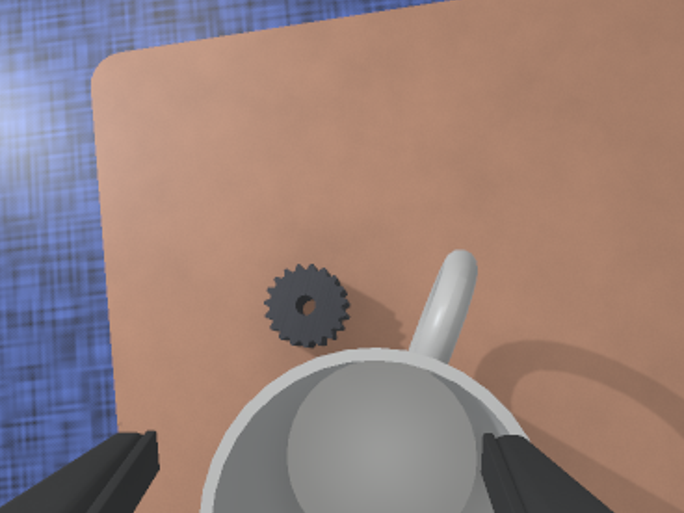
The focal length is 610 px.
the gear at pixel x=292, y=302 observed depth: 9.4 inches.
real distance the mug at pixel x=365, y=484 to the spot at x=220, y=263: 4.4 inches.
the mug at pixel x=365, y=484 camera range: 9.5 inches.
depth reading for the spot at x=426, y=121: 10.6 inches.
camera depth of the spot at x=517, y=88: 10.5 inches.
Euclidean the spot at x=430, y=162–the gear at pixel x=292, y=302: 3.4 inches.
